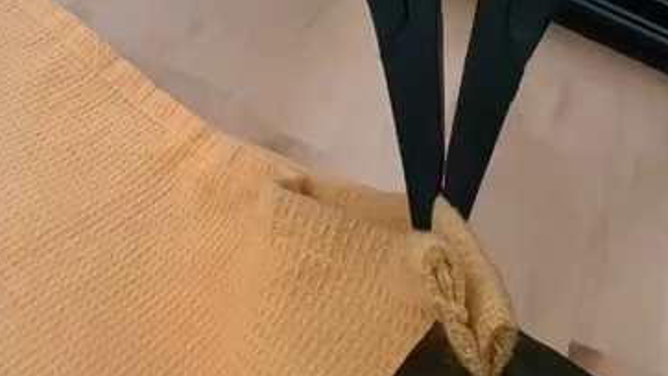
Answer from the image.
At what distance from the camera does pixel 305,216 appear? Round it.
10in.
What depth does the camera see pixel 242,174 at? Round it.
11in.
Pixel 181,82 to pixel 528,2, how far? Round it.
9in.
